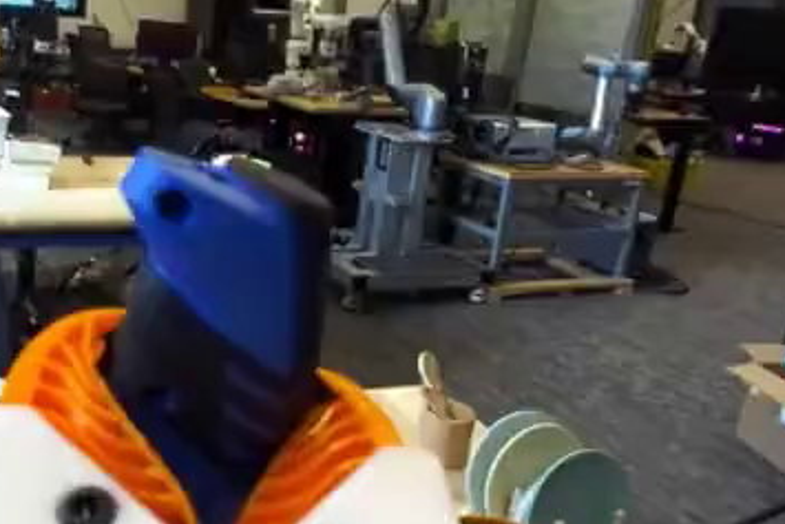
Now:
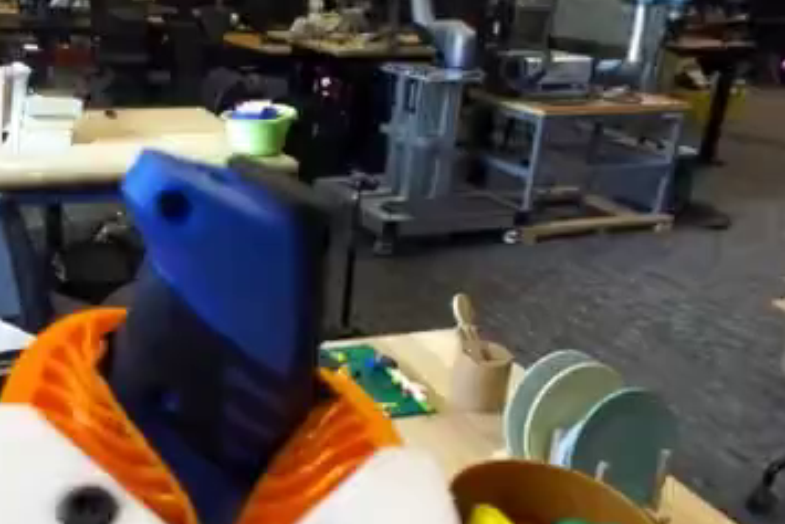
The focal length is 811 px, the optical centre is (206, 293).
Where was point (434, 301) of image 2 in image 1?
[400, 358]
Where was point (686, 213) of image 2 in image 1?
[646, 278]
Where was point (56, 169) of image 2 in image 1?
[32, 213]
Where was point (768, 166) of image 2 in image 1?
[723, 235]
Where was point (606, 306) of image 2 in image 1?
[569, 366]
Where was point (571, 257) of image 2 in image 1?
[535, 317]
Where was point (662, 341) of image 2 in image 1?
[622, 402]
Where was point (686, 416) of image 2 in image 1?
[645, 477]
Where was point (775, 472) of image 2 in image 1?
out of view
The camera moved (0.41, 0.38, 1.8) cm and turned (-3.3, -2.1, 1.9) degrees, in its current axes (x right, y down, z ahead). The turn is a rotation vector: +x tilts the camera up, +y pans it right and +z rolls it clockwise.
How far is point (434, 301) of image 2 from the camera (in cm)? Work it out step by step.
In image 1: (400, 358)
Lens distortion: small
Corrected for the turn = (400, 358) rotated by (3.3, 2.1, -1.9) degrees = (432, 305)
Disparity in y = 305 - 301 = 4 px, too small to triangulate
Estimated depth ≈ 354.6 cm
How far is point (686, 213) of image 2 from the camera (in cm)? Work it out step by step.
In image 1: (646, 278)
Lens distortion: small
Corrected for the turn = (646, 278) rotated by (3.3, 2.1, -1.9) degrees = (685, 215)
Disparity in y = 215 - 213 = 2 px, too small to triangulate
Estimated depth ≈ 497.9 cm
